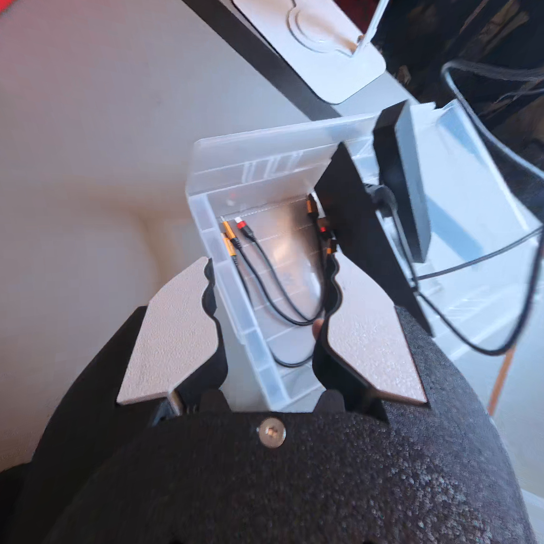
In this image, the depth of the point at column 485, row 132 is roughly 0.28 m.
In this image, the depth of the point at column 221, row 111 is roughly 0.29 m.
In this image, the depth of the point at column 361, row 20 is roughly 1.20 m.
In this image, the depth of the point at column 275, row 500 is roughly 0.04 m.
In this image, the depth of the point at column 232, row 429 is roughly 0.05 m.
In this image, the depth of the point at column 118, row 220 is roughly 0.23 m.
The point at column 9, row 365 has a depth from the camera of 0.19 m.
The distance separating the point at column 275, row 500 and the point at column 361, row 20 is roughly 1.86 m.
